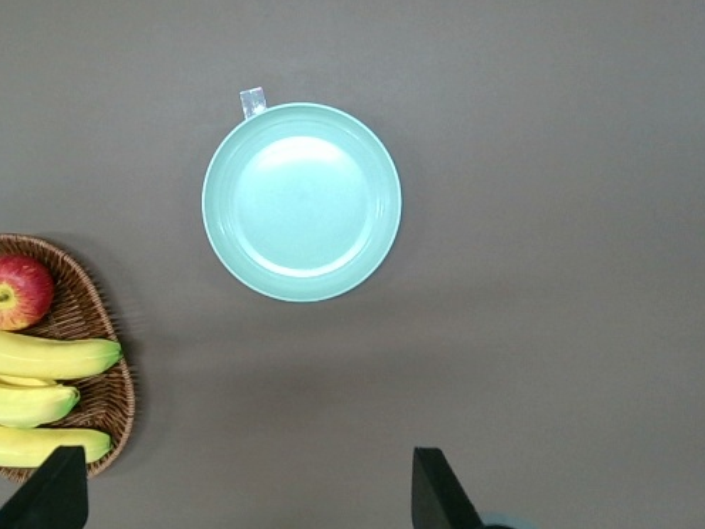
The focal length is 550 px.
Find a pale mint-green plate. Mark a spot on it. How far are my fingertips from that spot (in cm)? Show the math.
Where the fingertips would meet: at (251, 459), depth ≈ 16.4 cm
Pale mint-green plate: at (302, 191), depth ≈ 56.4 cm
Ahead = object depth - fingertip depth = 56.4 - 16.4 = 40.0 cm
Right of the fingertips ≈ 2.7 cm
Down from the fingertips ≈ -12.3 cm
Total distance = √(ahead² + right² + down²) = √(40.0² + 2.7² + (-12.3)²) = 41.9 cm
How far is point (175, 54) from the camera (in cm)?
56.0
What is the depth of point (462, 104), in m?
0.552
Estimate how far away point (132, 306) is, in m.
0.593
